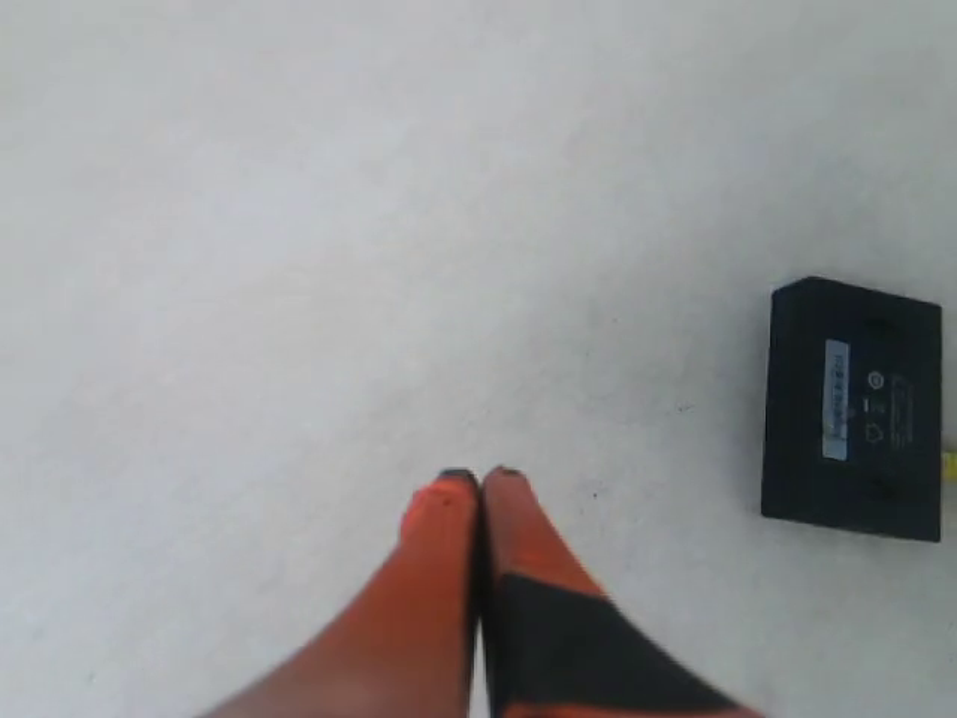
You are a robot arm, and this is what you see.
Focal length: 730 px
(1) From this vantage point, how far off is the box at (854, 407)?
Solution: 244 millimetres, roughly.
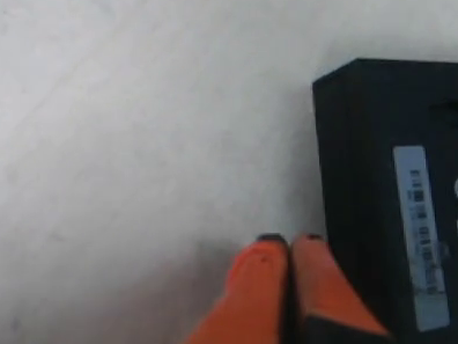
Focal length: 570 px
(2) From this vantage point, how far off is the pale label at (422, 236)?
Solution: 119 millimetres, roughly.
